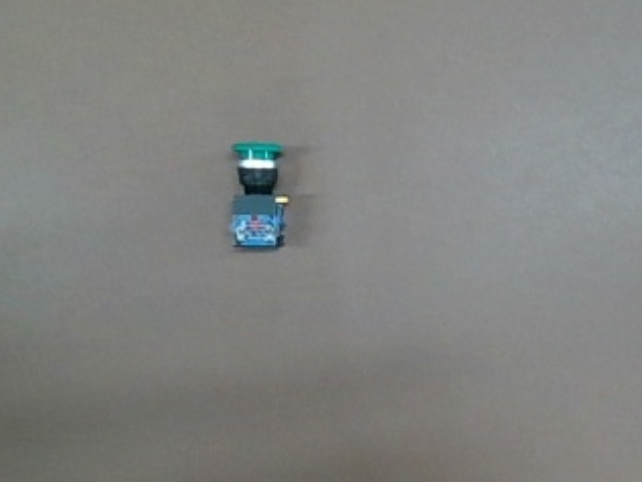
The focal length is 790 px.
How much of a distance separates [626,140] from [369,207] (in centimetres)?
20.5

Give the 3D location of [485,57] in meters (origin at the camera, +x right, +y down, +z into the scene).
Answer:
(0.126, -0.139, 0.605)

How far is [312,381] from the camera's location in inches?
24.97

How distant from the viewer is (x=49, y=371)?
0.676 meters

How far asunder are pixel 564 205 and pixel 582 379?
13.9cm

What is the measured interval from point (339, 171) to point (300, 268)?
0.269 ft

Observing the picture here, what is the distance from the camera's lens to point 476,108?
1.991 feet

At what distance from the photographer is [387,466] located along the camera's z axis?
2.046 feet

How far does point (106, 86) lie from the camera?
662mm

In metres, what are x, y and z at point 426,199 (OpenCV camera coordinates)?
(0.083, -0.032, 0.615)

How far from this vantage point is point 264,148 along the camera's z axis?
2.006 ft

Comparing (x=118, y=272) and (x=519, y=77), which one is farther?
(x=118, y=272)

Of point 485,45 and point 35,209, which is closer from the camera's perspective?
point 485,45

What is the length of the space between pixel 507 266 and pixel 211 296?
0.777 feet

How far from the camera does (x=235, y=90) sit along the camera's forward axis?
642 mm

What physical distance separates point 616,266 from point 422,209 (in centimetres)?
15.9

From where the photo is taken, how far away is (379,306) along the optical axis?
0.623 m

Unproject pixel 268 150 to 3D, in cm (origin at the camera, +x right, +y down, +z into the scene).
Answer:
(-3.7, -6.6, 61.2)

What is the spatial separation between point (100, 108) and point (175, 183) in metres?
0.081

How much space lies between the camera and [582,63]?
23.27 inches

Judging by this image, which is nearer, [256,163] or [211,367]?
[256,163]
